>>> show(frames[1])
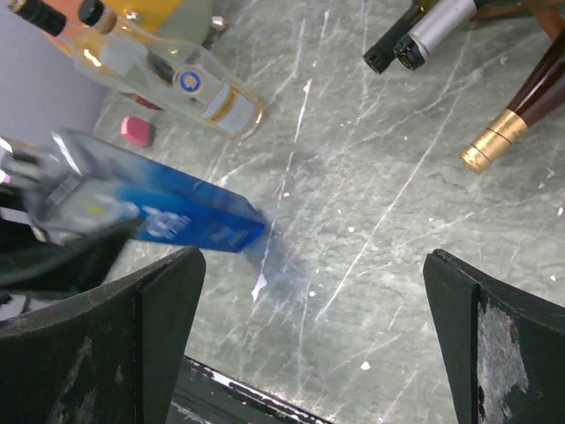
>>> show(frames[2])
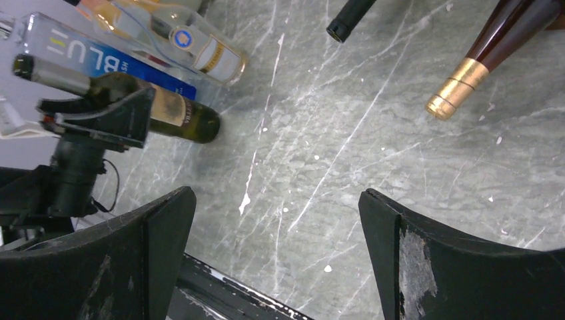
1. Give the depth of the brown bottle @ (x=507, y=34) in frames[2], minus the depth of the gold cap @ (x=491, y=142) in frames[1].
-8.5 centimeters.
